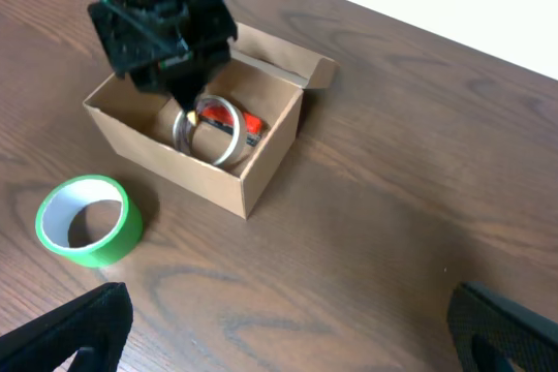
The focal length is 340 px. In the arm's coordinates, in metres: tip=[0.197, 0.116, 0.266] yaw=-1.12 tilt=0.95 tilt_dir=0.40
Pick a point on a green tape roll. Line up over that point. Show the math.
Green tape roll: at (89, 189)
Where the gripper would land: (270, 355)
Offset right in the image: about -0.207 m
Offset up in the image: about 0.161 m
Image right, in the arm's axes = (cos(yaw), sin(yaw)) = (cos(-1.12), sin(-1.12)) = (0.436, -0.900)
Image up, in the arm's axes = (-sin(yaw), cos(yaw)) = (0.900, 0.436)
Move = offset right * image right + offset up * image up = -0.207 * (0.436, -0.900) + 0.161 * (0.900, 0.436) = (0.055, 0.256) m
Goal = tip + move = (0.197, 0.116) + (0.055, 0.256) = (0.252, 0.372) m
Length of the move = sqrt(0.055^2 + 0.256^2) = 0.262 m
Lined up already (within 0.02 m)? 0.262 >= 0.02, so no
